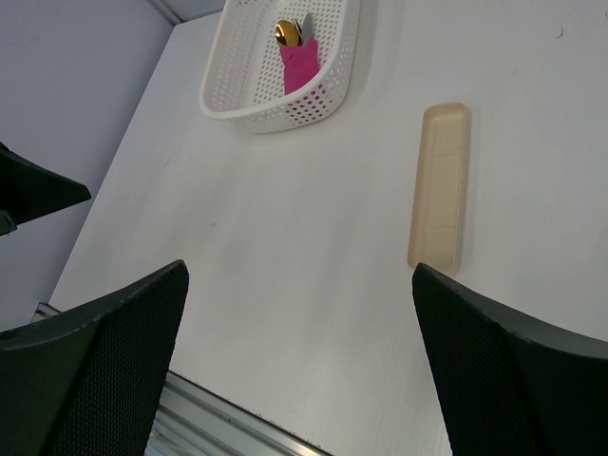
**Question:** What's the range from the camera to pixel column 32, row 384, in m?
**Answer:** 0.066 meters

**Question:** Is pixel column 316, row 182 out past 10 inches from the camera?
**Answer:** yes

